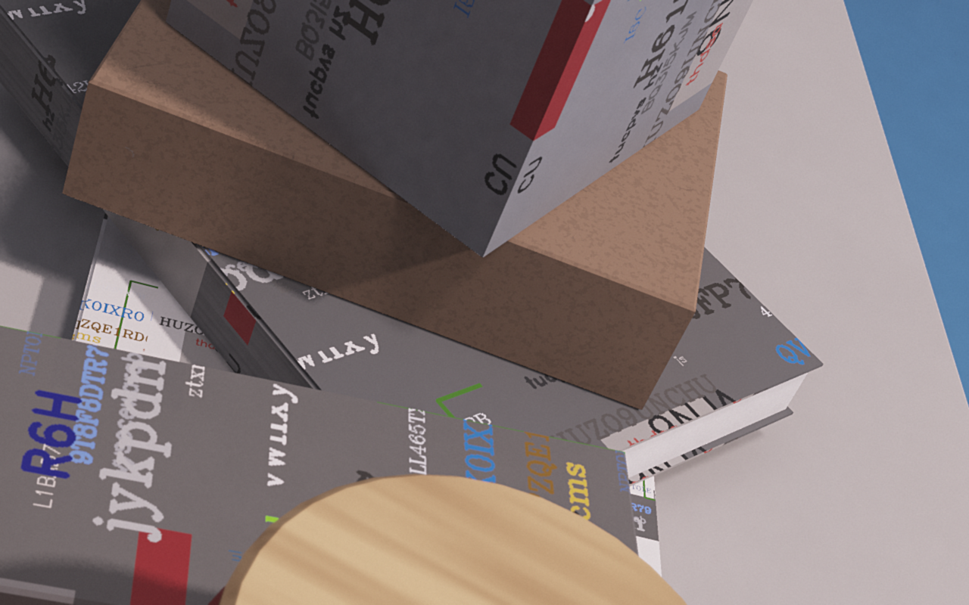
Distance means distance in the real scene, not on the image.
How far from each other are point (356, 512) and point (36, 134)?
300mm

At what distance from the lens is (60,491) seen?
0.338 m

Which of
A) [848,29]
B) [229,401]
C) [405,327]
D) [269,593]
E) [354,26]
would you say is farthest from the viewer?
[848,29]

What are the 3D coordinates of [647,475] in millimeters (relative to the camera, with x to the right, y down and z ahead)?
(43, 46, 503)

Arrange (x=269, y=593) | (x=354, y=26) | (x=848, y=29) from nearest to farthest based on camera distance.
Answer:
(x=269, y=593)
(x=354, y=26)
(x=848, y=29)

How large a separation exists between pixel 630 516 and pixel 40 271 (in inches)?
7.93

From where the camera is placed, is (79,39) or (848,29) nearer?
(79,39)

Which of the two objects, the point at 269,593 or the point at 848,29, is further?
the point at 848,29

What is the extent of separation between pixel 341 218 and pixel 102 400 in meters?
0.123

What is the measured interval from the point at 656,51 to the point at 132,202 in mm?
137

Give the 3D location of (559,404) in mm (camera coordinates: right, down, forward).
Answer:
(19, 26, 482)

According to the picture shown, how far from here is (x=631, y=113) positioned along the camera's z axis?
0.481 m

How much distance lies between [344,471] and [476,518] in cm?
8.1

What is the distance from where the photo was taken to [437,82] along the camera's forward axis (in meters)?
0.439

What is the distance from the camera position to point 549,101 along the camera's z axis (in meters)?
0.423

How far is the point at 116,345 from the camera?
47.7 centimetres

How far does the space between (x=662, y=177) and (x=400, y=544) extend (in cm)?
24.4

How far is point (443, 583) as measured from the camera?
0.275m

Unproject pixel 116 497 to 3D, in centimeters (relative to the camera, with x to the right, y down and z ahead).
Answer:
(-6.6, 3.5, 34.1)

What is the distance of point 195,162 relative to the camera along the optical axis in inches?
18.30

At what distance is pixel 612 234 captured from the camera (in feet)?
1.568

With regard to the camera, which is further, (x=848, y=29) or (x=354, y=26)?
(x=848, y=29)

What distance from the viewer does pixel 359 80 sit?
452 mm
